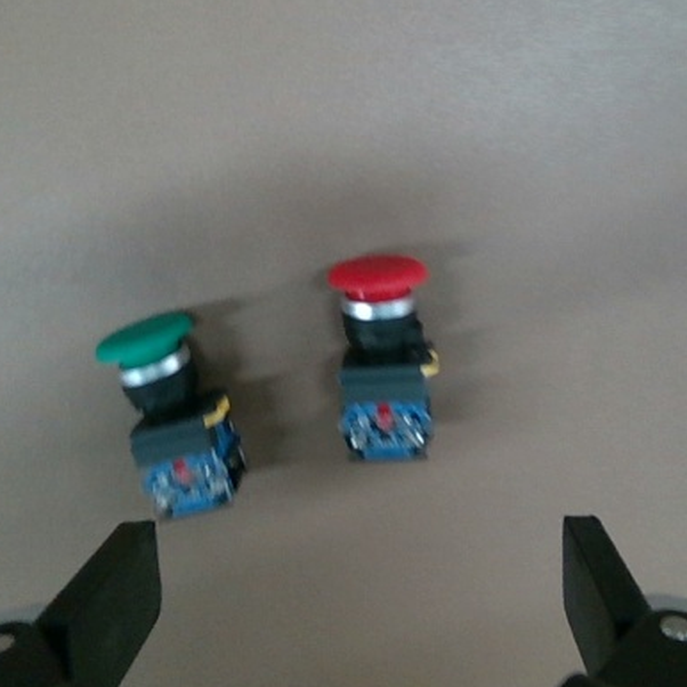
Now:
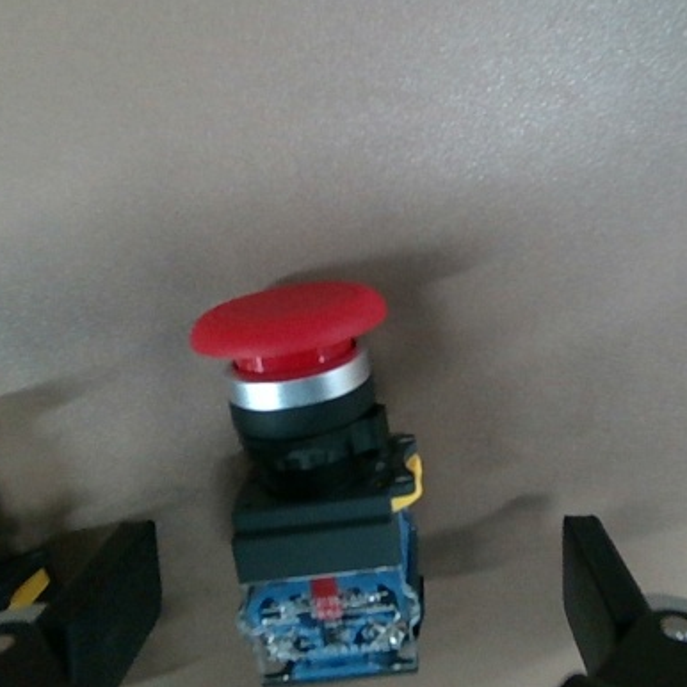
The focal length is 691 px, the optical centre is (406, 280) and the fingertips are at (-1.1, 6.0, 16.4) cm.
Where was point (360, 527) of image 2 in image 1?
[404, 382]
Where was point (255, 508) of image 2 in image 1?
[349, 366]
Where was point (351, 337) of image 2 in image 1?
[408, 287]
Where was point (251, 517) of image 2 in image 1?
[347, 371]
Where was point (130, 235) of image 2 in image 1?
[277, 196]
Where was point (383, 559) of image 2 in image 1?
[415, 399]
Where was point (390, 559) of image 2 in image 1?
[418, 399]
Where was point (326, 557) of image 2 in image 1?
[385, 395]
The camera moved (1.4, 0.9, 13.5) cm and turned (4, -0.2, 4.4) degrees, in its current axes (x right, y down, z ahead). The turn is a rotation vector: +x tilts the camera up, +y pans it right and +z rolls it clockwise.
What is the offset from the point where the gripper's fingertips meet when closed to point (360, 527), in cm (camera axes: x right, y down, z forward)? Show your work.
Same point in image 1: (404, 382)
Lens distortion: small
Without the rotation = (404, 382) rotated by (-4, 0.2, -4.4) degrees = (416, 432)
Disparity in y = 432 − 527 = -95 px
Pixels from centre = 432 − 280 = 152 px
Depth = (focal length × move down − pixels from centre × move ahead) ÷ disparity = (691 × 0.9 − 152 × 13.5) ÷ (-95) = (621.9 − 2052) ÷ (-95) = -1430.1 ÷ (-95) = 15.1 cm
Right of the camera = (x − centre x) × depth ÷ focal length = (360 − 406) × 15.1 ÷ 691 = -1.0 cm
Down from the camera = (y − centre y) × depth ÷ focal length = (527 − 280) × 15.1 ÷ 691 = 5.4 cm
Offset = (right, down, depth) − fingertips = (-1.0, 5.4, 15.1) − (-1.1, 6.0, 16.4) = (0.1, -0.6, -1.3) cm
Is that point where the fingertips would close? yes
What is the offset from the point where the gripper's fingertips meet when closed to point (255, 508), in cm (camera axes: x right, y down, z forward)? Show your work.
Same point in image 1: (349, 366)
Lens distortion: small
Without the rotation = (349, 366) rotated by (-4, 0.2, -4.4) degrees = (359, 420)
Disparity in x = 359 − 255 = 104 px
Pixels from centre = 359 − 406 = -47 px
Depth = (focal length × move right − pixels from centre × move ahead) ÷ disparity = (691 × 1.4 − (-47) × 13.5) ÷ 104 = (967.4 − (-634.5)) ÷ 104 = 1601.9 ÷ 104 = 15.4 cm
Right of the camera = (x − centre x) × depth ÷ focal length = (255 − 406) × 15.4 ÷ 691 = -3.4 cm
Down from the camera = (y − centre y) × depth ÷ focal length = (508 − 280) × 15.4 ÷ 691 = 5.1 cm
Offset = (right, down, depth) − fingertips = (-3.4, 5.1, 15.4) − (-1.1, 6.0, 16.4) = (-2.3, -0.9, -1.0) cm
Is that point where the fingertips would close? maybe
